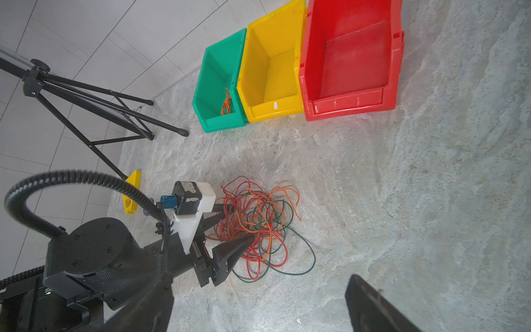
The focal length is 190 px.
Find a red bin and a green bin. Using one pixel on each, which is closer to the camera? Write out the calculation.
Red bin: at (344, 106), depth ≈ 27.8 cm
Green bin: at (201, 95), depth ≈ 42.8 cm
Depths: 27.8 < 42.8
Closer: red bin
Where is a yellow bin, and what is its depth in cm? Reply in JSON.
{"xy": [275, 110], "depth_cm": 34.5}
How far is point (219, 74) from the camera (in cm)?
47.3
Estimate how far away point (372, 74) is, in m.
0.295
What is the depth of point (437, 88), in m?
0.251
